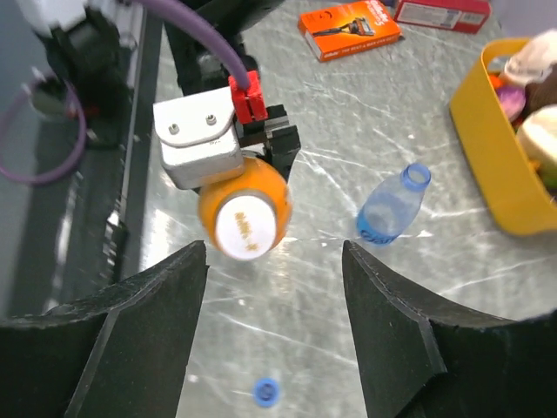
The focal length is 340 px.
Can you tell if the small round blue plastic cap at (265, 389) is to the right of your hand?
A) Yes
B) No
B)
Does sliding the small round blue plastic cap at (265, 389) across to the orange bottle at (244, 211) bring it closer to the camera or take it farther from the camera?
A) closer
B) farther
A)
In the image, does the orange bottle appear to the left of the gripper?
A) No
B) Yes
B)
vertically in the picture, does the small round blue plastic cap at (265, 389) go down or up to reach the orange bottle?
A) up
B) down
A)
